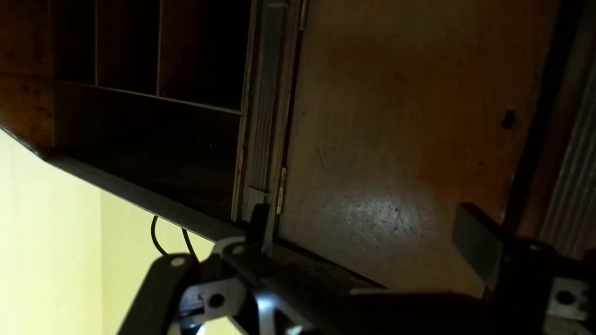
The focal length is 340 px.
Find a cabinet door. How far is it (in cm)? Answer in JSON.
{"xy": [386, 130], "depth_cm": 21.0}
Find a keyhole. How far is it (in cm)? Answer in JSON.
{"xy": [509, 119], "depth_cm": 17.1}
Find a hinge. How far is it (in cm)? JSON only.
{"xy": [281, 190], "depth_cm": 26.4}
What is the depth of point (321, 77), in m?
0.234
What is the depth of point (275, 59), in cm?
25.4
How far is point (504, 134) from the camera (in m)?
0.173
